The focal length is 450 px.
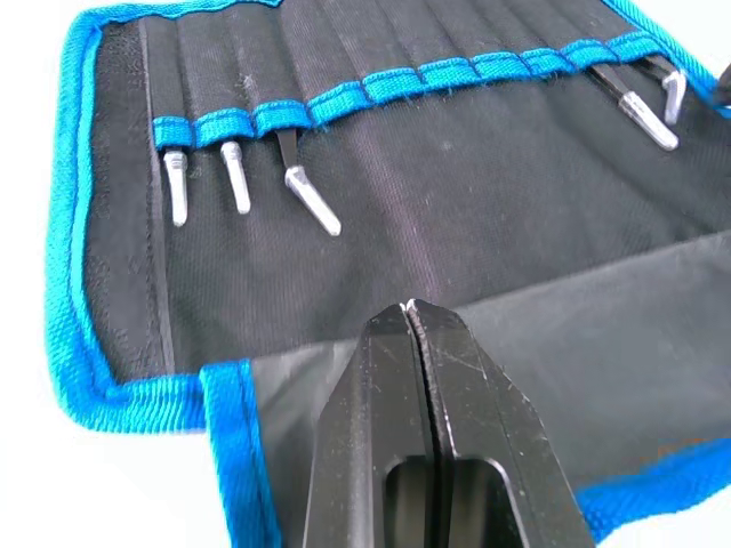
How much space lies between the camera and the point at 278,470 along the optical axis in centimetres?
8.2

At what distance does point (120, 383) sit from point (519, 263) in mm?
102

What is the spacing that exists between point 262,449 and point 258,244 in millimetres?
55

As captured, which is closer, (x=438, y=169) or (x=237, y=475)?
(x=237, y=475)

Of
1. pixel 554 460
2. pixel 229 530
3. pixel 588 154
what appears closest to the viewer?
pixel 554 460

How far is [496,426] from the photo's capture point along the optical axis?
0.200ft

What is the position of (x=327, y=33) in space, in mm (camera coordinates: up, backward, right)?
(86, -162, -14)

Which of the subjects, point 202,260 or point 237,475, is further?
point 202,260

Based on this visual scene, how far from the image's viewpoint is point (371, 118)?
0.14 meters

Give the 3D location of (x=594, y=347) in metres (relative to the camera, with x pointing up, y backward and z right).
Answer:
(-0.018, -0.107, 0.055)

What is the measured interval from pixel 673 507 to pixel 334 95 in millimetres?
137

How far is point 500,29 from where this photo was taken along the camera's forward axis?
6.80 inches

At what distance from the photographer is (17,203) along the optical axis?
0.389 ft

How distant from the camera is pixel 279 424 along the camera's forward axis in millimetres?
86

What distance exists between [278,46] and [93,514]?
0.15m

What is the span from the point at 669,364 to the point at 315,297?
0.286ft

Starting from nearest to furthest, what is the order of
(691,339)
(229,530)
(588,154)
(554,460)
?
1. (554,460)
2. (229,530)
3. (691,339)
4. (588,154)

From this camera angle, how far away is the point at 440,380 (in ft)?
0.22

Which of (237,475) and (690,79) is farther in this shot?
(690,79)

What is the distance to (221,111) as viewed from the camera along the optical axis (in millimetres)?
134

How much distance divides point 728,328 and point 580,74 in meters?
0.10

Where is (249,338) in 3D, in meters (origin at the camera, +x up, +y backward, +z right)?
(-0.016, -0.107, -0.028)

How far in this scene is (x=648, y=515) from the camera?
8.2cm
